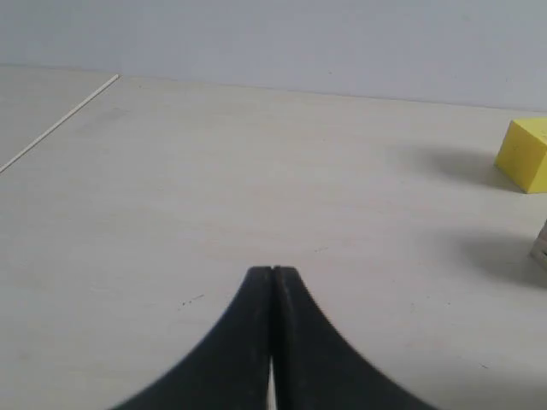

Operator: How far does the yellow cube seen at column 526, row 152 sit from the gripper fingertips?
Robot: 43.8 cm
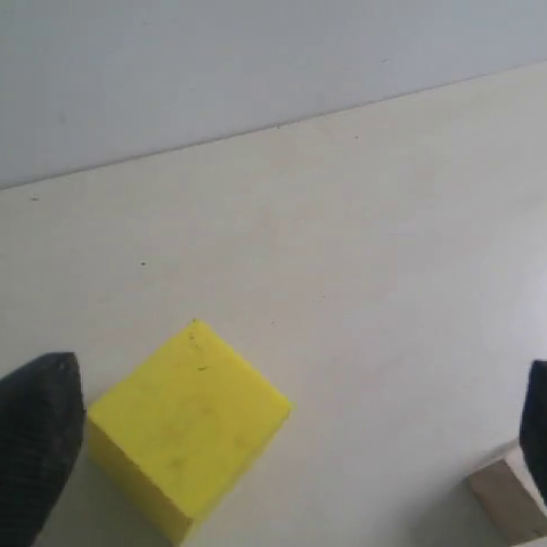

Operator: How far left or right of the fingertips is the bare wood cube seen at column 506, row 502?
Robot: Right: 9.8 cm
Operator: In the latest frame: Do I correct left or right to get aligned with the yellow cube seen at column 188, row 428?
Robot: Left
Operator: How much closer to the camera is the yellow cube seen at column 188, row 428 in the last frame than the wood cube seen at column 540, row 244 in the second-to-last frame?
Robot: 15.5 cm
